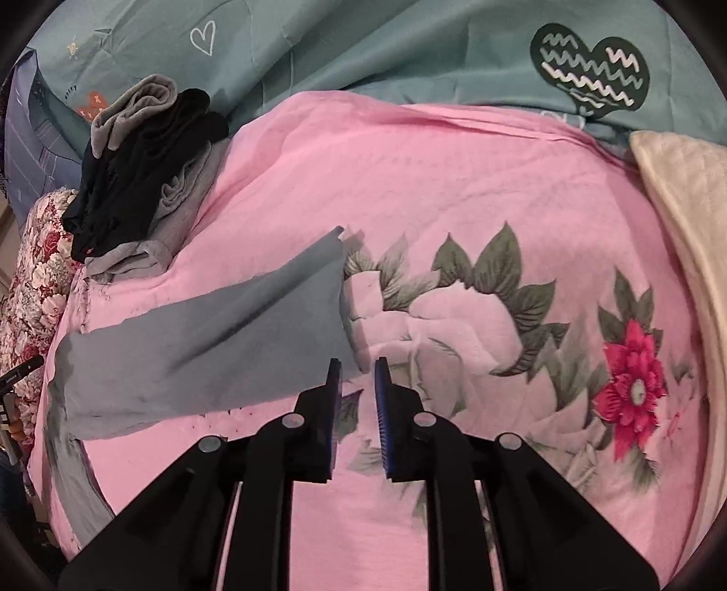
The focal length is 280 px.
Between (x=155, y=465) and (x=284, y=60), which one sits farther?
(x=284, y=60)

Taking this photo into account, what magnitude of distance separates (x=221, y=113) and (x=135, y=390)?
1.057 ft

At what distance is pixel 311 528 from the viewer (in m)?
0.119

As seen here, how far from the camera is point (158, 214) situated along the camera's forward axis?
0.213m

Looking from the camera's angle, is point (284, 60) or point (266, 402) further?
point (284, 60)

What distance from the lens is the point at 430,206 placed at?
7.13 inches

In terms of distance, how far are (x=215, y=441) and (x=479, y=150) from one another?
24.3 cm

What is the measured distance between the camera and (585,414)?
4.15 inches

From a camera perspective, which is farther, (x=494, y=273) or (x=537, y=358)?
(x=494, y=273)

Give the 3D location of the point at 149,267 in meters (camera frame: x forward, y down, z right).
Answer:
(0.248, -0.033, -0.235)

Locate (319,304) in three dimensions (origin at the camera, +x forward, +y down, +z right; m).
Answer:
(0.175, 0.005, -0.025)

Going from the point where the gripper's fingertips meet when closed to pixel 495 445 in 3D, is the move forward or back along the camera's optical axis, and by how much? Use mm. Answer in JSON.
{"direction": "back", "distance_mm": 64}

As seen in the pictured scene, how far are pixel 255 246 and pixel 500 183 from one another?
196 millimetres

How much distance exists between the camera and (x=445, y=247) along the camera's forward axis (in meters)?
0.167

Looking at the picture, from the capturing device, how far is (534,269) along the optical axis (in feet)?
0.473

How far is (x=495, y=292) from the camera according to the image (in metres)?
0.148

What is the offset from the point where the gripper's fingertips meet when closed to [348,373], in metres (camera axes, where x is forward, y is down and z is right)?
(0.025, 0.007, -0.007)

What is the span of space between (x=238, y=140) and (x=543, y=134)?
29.6 centimetres

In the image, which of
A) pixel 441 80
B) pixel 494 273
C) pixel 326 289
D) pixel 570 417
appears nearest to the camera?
pixel 570 417

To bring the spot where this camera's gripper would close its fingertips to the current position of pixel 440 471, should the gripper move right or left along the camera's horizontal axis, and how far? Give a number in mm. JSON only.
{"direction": "right", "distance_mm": 19}

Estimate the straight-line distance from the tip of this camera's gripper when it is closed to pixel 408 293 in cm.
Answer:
5.8

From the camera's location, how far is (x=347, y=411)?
0.146m

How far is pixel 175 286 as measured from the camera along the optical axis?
23.5 centimetres

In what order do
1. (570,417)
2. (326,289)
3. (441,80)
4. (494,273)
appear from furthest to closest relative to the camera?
(441,80) > (326,289) > (494,273) > (570,417)

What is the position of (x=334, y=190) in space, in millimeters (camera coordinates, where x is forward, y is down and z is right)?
(212, -84, -20)

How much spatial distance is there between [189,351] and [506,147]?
30.6 cm

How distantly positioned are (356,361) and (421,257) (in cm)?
7.4
